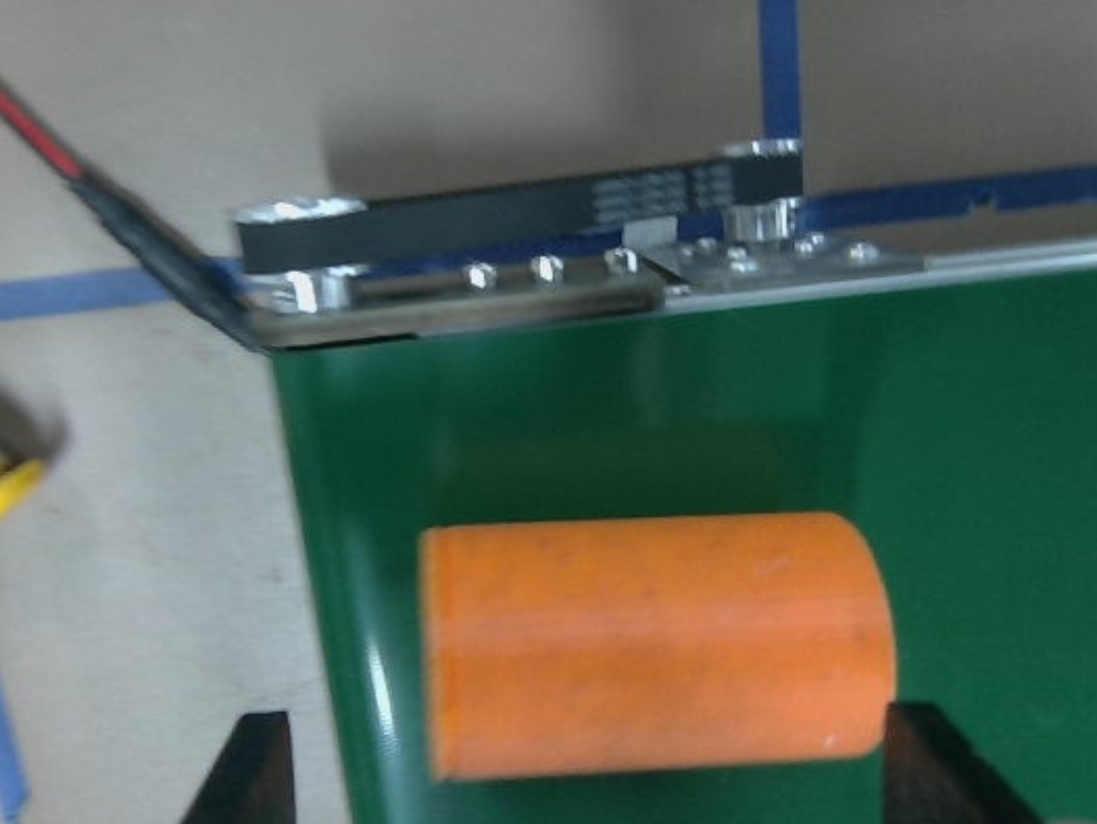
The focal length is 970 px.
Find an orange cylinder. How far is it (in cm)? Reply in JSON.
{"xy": [597, 647], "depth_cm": 19.0}
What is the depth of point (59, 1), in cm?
25.1
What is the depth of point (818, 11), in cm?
25.9
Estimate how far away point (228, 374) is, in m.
0.276
